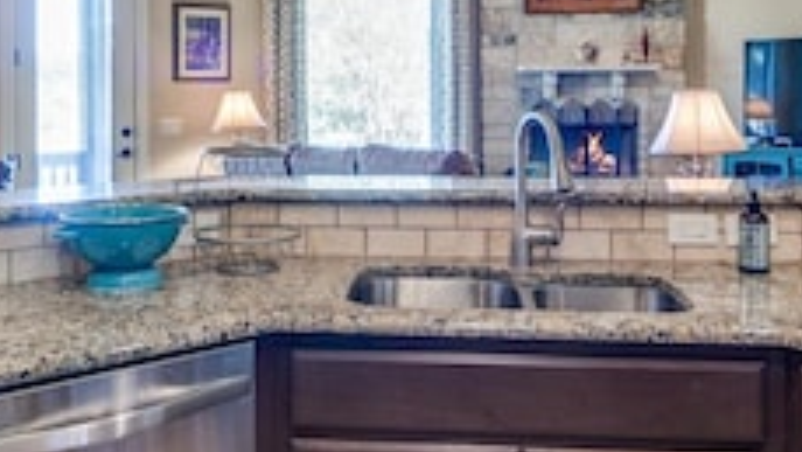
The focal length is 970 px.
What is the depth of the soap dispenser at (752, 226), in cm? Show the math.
Endpoints: (754, 188), (754, 276)
Actual size ≈ 20.0 cm
Size in the image = 276 − 188 = 88 px
Distance = focal length × actual size / size in the image = 970 × 20.0 / 88 = 220.5 cm
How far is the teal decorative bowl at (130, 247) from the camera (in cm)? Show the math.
Endpoints: (54, 232), (183, 232)
Actual size ≈ 28.3 cm
Size in the image = 183 − 54 = 129 px
Distance = focal length × actual size / size in the image = 970 × 28.3 / 129 = 212.8 cm
